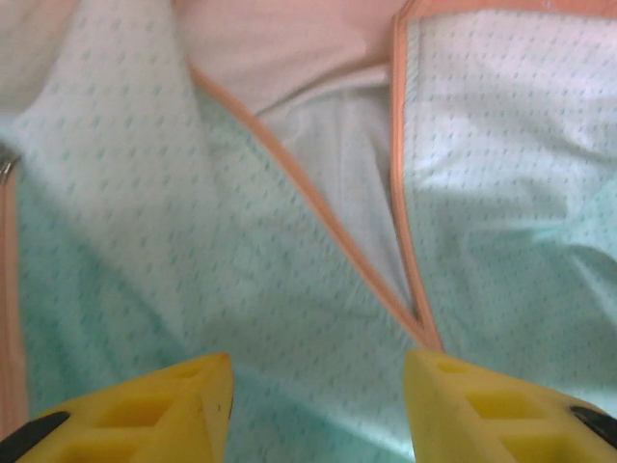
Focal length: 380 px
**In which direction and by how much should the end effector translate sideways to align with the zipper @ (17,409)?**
From here, 3.7 in left.

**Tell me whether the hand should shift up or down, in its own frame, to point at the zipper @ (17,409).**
Go down.

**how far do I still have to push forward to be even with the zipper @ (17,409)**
0.5 in ahead.

